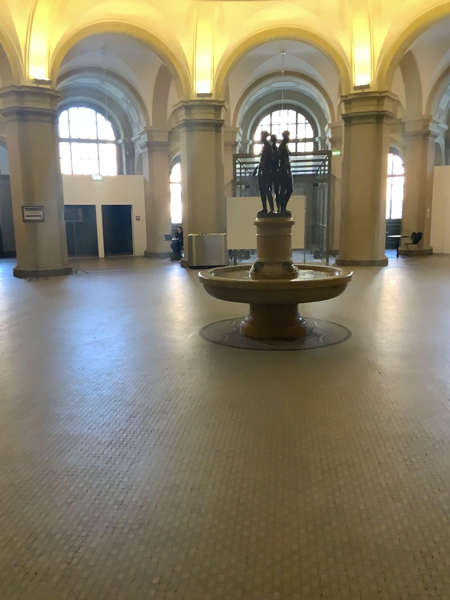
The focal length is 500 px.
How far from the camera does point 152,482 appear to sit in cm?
287

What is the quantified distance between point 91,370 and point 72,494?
7.41 ft

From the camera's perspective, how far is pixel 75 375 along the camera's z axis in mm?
4805

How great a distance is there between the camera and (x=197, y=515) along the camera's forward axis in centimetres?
254

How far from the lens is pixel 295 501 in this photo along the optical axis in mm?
2652

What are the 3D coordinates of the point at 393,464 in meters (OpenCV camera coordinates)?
(1.04, 1.05, 3.06)

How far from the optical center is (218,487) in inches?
110

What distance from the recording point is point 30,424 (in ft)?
12.2

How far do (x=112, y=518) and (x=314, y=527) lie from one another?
1.01 meters

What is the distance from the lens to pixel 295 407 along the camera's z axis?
3.96 meters

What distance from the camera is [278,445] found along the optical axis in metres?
3.32

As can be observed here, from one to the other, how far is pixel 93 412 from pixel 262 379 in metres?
1.56

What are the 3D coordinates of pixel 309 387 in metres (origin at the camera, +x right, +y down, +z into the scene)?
(0.76, 0.83, 4.43)

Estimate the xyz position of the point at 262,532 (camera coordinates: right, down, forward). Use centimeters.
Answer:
(19, 115, 240)

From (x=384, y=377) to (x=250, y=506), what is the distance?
8.08 feet

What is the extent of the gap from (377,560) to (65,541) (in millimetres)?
1440

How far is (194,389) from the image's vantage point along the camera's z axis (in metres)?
4.40
